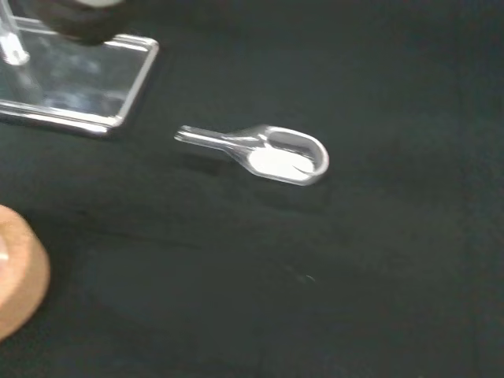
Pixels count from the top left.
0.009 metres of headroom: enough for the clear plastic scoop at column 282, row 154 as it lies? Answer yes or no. No.
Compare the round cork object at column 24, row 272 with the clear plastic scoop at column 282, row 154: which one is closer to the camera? The round cork object.
